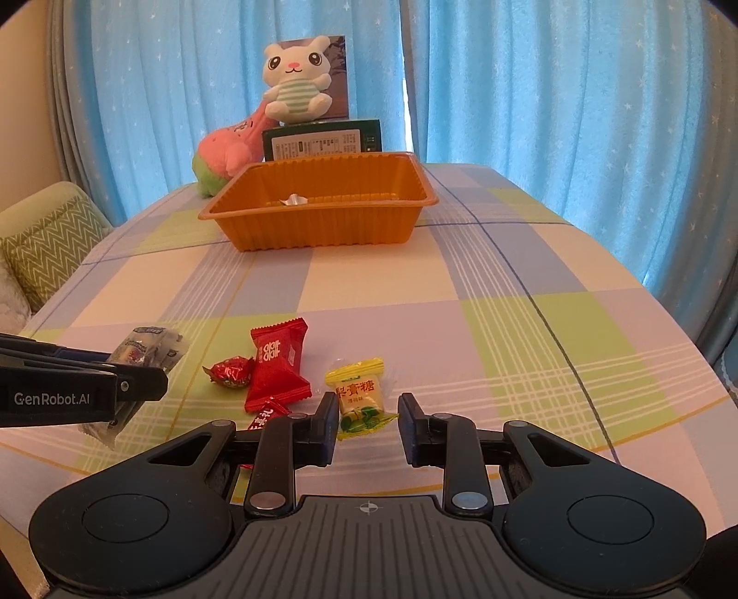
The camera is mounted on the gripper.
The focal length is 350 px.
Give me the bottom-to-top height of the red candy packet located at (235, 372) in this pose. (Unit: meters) 0.020m
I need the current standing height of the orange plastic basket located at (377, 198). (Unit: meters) 0.067m
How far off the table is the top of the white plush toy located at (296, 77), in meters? 0.271m
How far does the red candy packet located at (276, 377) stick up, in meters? 0.031m
